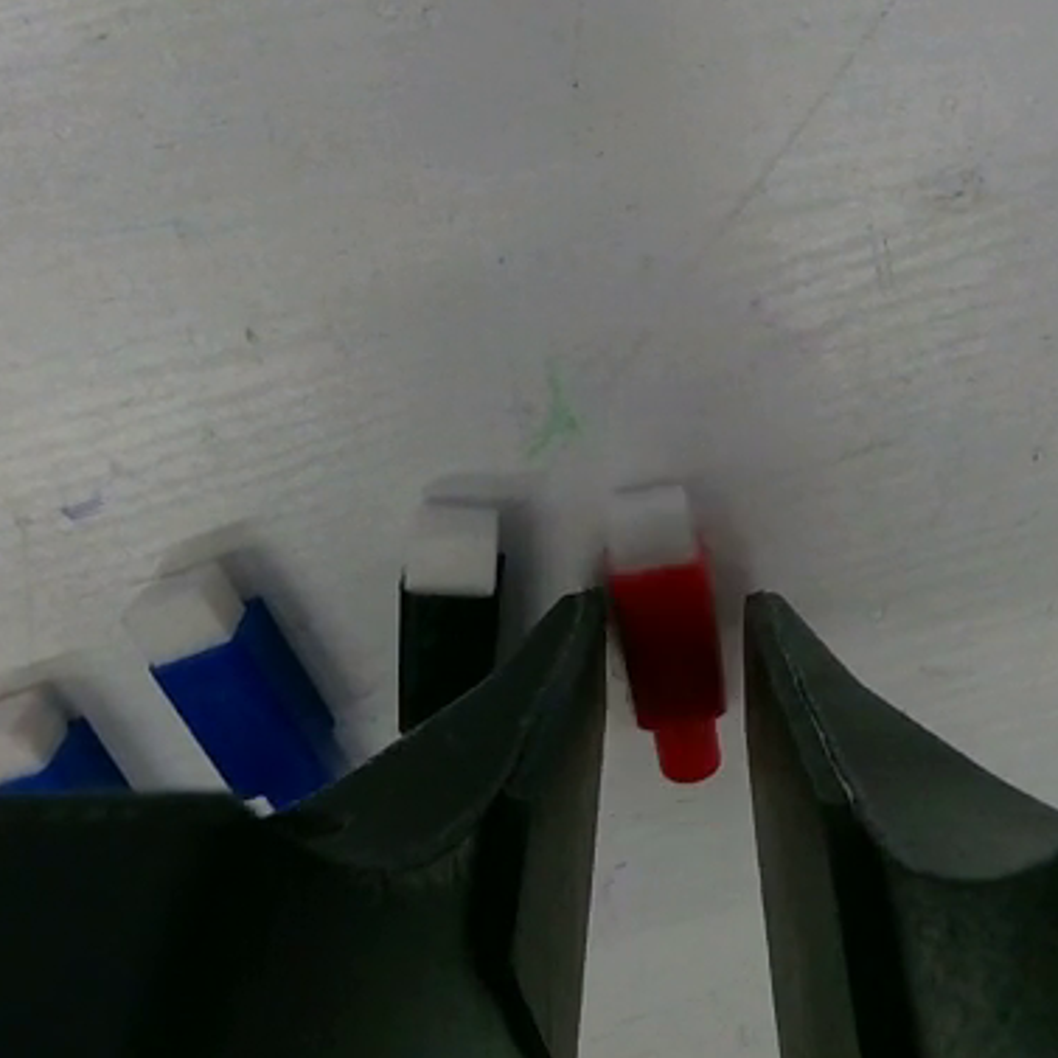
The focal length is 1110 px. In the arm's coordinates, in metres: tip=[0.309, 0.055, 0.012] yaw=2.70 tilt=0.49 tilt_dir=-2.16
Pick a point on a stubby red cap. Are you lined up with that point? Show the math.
Stubby red cap: pixel (688, 747)
Where the gripper would land: (671, 568)
Offset right in the image ≈ 0.002 m
Offset up in the image ≈ -0.028 m
Image right, in the arm's axes = (cos(yaw), sin(yaw)) = (cos(2.70), sin(2.70)) = (-0.904, 0.427)
Image up, in the arm's axes = (-sin(yaw), cos(yaw)) = (-0.427, -0.904)
Move = offset right × image right + offset up × image up = 0.002 × (-0.904, 0.427) + (-0.028) × (-0.427, -0.904) = (0.010, 0.026) m
New position = tip + move = (0.309, 0.055) + (0.010, 0.026) = (0.319, 0.081) m
Length of the move = √(0.010² + 0.026²) = 0.028 m
Lined up (within 0.02 m)? 0.028 ≥ 0.02, so no
